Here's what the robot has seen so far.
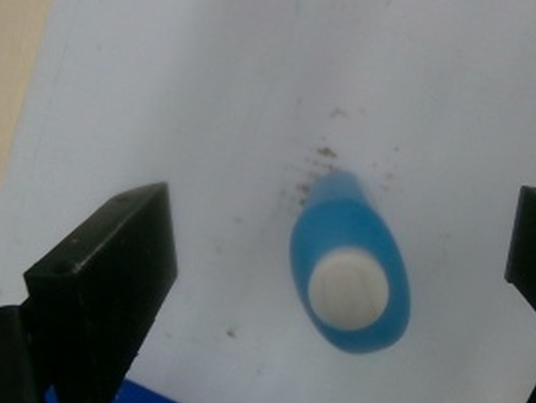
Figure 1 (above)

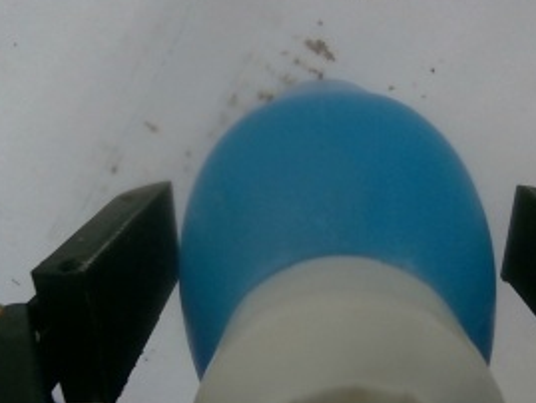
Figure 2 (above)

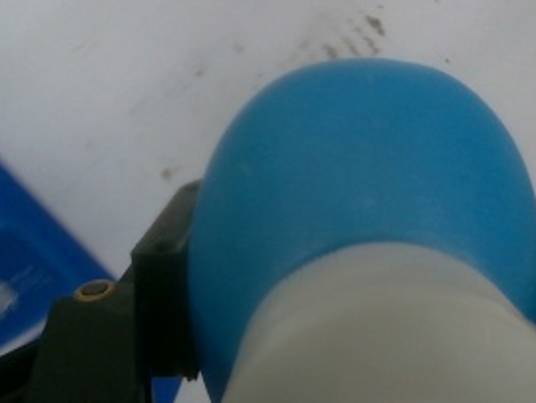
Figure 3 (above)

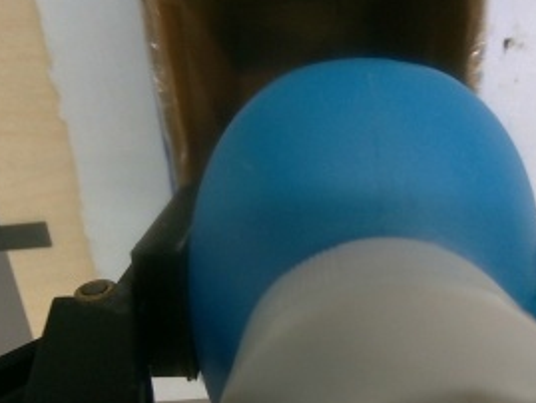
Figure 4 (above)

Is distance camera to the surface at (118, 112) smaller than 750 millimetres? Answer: Yes
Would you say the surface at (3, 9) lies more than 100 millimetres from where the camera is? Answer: Yes
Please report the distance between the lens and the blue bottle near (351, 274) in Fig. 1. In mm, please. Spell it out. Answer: One hundred sixty-eight millimetres
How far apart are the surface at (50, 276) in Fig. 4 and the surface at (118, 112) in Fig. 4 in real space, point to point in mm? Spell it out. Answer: One hundred fifty-four millimetres
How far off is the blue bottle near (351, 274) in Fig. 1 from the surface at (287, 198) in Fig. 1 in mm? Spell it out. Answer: One hundred ninety-eight millimetres
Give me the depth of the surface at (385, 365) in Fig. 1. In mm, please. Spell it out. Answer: Three hundred sixty-nine millimetres
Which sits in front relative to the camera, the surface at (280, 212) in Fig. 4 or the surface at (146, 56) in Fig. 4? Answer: The surface at (280, 212) in Fig. 4
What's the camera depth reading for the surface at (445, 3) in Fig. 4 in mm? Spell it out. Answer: One hundred forty-two millimetres
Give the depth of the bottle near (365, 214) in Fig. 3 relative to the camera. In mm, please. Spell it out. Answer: Sixty-six millimetres
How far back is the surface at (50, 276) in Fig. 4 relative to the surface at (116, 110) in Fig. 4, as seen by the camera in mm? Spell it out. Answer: Fifty-five millimetres
